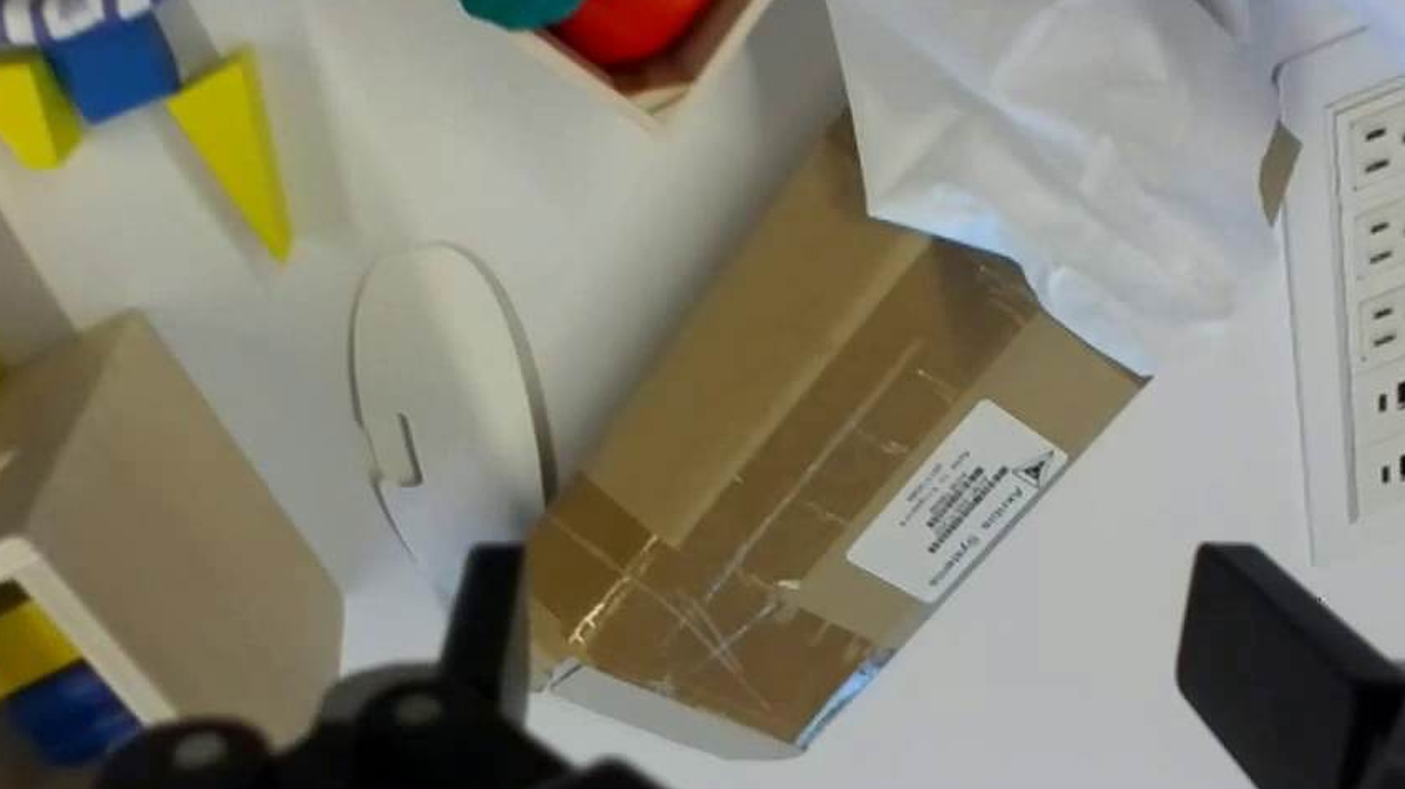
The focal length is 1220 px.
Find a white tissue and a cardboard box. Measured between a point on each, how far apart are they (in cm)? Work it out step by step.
White tissue: at (1059, 96), depth ≈ 36.5 cm
Cardboard box: at (860, 416), depth ≈ 40.7 cm
Difference in the image plane ≈ 10.8 cm
Depth difference = 40.7 - 36.5 = 4.2 cm
Straight-line distance = √(difference in the image plane² + depth difference²) = √(10.8² + 4.2²) = 11.6 cm
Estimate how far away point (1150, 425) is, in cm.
49.9
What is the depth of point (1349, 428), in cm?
51.5
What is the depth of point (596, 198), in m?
0.416
